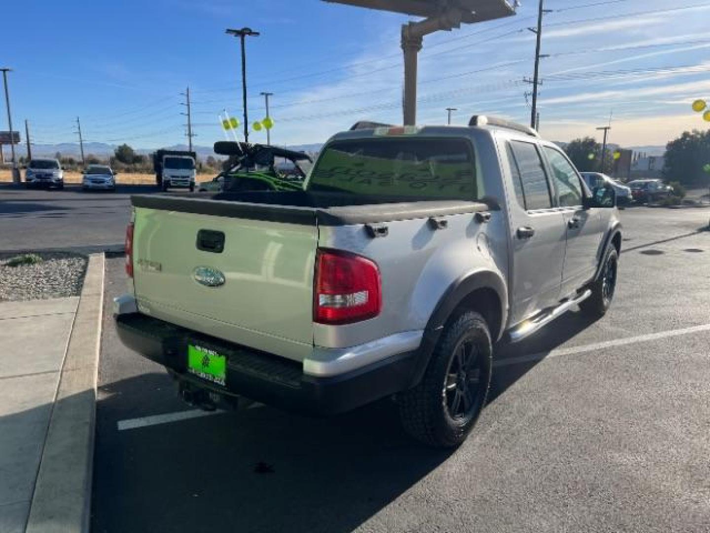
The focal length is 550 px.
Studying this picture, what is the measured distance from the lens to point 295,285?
256cm

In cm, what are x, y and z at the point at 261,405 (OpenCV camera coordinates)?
(-67, 100, 394)

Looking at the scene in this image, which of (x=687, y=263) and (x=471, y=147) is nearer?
(x=471, y=147)

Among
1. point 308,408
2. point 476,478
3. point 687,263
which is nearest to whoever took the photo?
point 308,408

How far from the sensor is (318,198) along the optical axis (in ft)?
14.7

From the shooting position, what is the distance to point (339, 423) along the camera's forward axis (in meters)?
3.73

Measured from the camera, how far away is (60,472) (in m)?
2.90

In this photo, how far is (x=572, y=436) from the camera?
3.53m

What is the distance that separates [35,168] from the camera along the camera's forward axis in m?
31.7

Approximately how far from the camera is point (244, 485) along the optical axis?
2.97m

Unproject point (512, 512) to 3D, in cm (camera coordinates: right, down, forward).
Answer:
(79, 124, 275)

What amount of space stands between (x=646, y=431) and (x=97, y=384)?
397 centimetres

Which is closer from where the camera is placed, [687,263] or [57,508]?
[57,508]

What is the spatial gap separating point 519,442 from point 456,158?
1970 millimetres

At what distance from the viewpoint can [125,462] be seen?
3.20 meters

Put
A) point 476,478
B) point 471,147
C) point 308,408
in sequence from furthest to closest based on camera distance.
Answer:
1. point 471,147
2. point 476,478
3. point 308,408

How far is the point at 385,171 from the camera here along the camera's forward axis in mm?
4301

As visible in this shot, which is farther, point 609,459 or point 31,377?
point 31,377

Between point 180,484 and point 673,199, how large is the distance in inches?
1186

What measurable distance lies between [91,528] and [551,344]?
417 cm

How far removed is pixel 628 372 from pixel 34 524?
14.2 ft

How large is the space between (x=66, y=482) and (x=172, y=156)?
102 ft

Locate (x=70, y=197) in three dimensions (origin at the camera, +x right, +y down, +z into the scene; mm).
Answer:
(-13762, -3330, 26453)
